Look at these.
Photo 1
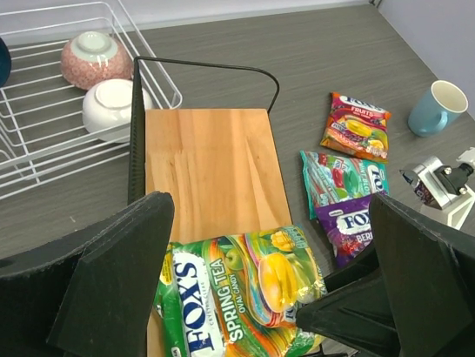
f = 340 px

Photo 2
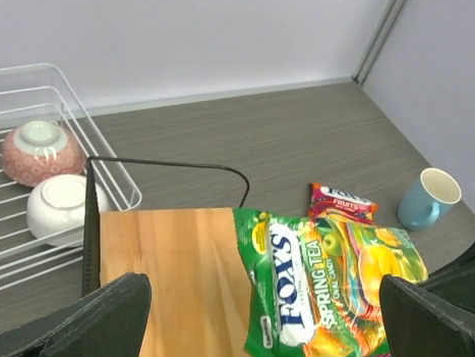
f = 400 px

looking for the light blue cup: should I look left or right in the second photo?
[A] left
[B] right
[B] right
